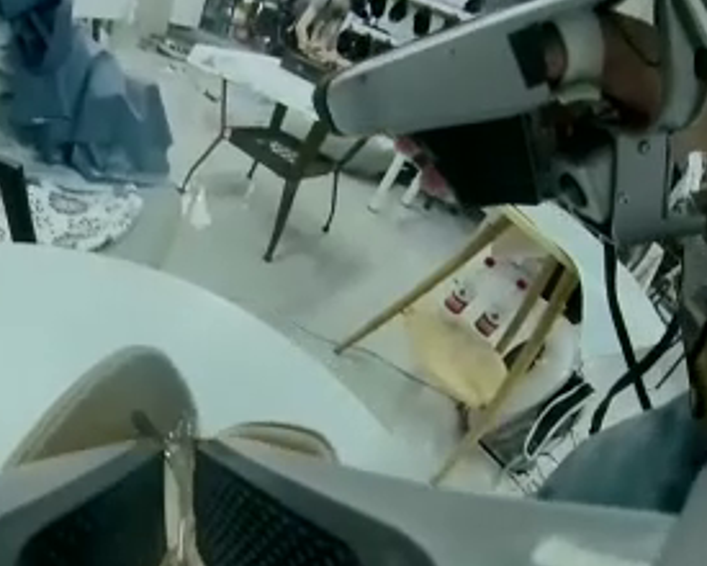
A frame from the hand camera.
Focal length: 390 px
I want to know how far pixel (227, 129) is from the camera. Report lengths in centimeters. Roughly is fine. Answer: Its depth is about 150 cm.
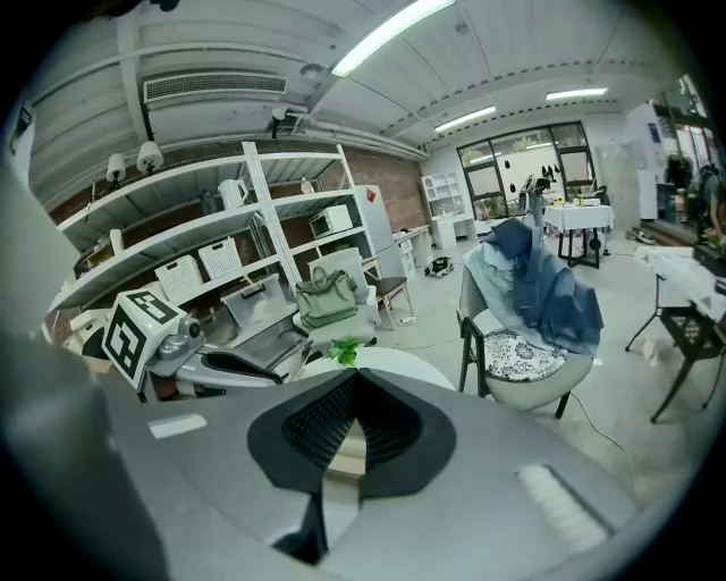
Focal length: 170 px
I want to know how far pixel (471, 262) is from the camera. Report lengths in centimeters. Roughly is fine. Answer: Its depth is about 64 cm.
